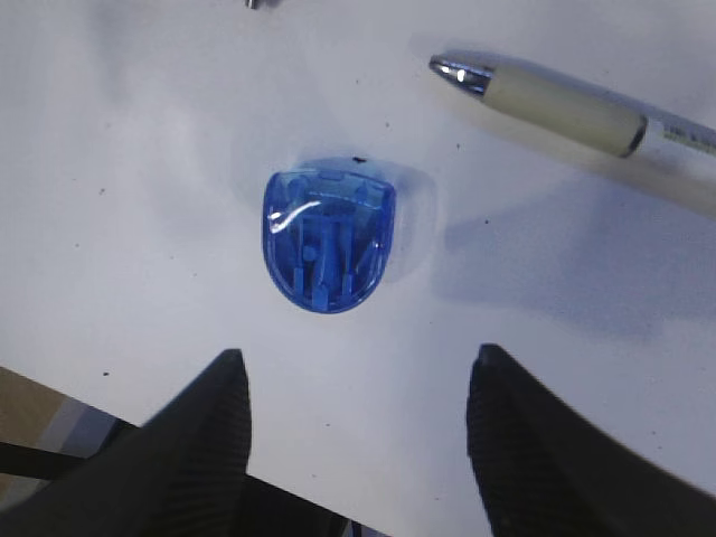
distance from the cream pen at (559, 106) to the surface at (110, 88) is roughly 5 in
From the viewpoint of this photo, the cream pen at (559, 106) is 5 in away.
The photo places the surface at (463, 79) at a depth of 6 in.
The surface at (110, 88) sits 7 in from the camera.
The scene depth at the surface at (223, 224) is 7 in.
